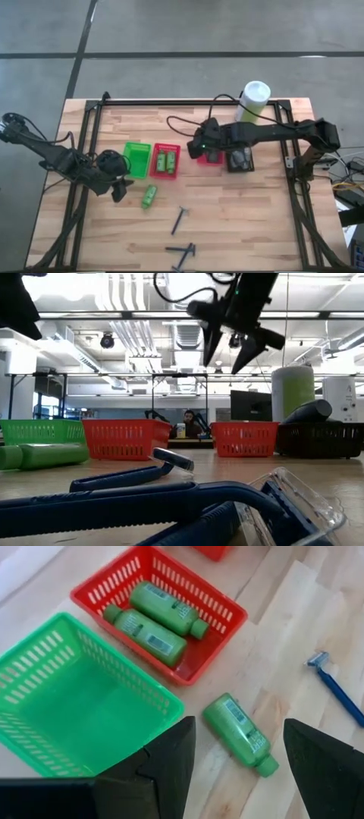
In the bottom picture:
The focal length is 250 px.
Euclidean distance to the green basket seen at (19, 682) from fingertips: 0.238 m
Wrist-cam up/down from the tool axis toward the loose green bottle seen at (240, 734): down
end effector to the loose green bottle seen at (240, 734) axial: 0.126 m
